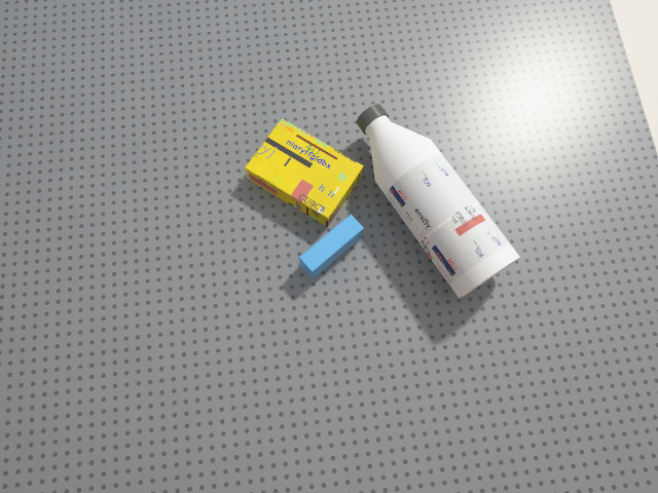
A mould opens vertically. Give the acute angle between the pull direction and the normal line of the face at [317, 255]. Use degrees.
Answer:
0°.
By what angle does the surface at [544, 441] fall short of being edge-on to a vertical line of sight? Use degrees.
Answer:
90°.
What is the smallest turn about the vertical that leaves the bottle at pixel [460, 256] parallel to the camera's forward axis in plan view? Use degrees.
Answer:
36°.
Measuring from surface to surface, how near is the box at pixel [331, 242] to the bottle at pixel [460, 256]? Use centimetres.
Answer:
4 cm.
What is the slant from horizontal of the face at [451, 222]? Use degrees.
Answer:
17°.
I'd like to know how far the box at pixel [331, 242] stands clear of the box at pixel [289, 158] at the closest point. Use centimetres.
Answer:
1 cm.
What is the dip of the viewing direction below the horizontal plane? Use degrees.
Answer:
74°.
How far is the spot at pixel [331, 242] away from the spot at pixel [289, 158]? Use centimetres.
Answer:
10 cm.
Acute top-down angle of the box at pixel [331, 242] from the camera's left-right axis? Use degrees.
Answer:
41°.
